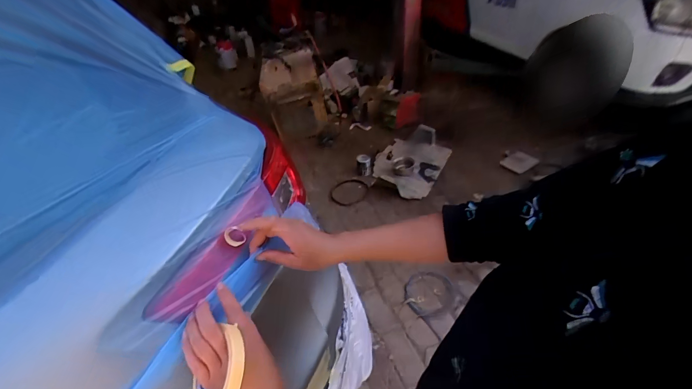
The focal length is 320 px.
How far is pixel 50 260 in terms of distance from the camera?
0.373 meters

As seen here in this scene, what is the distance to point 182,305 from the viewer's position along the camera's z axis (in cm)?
39.7

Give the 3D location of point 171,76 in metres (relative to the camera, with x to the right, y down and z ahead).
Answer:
(-0.290, -0.196, 0.536)

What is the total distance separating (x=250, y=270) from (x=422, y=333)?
1.269 metres

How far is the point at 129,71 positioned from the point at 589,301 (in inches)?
23.56

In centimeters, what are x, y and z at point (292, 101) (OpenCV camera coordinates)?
(-43.7, -75.6, 262.3)

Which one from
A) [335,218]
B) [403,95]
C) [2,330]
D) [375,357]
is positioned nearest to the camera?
[2,330]

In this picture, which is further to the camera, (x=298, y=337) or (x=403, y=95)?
(x=403, y=95)

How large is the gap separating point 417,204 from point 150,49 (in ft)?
6.154

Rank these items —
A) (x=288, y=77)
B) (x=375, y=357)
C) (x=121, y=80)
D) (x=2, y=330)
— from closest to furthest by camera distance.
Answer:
(x=2, y=330) < (x=121, y=80) < (x=375, y=357) < (x=288, y=77)

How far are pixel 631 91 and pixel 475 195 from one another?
4.126 feet

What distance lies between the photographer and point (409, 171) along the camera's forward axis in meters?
2.370

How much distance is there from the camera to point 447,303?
1622 mm

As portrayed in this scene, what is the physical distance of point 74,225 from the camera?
38.5cm

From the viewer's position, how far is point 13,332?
35.0cm

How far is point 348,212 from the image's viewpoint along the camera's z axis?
6.932 feet

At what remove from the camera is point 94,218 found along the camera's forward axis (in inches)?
15.62

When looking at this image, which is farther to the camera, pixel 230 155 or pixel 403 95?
pixel 403 95

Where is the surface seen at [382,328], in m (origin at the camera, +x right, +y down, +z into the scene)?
(0.172, 0.628, 1.516)

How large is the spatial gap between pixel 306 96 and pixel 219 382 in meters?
2.585

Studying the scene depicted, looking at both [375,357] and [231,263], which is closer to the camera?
[231,263]

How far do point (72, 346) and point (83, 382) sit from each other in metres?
0.044

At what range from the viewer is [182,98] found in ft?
1.693
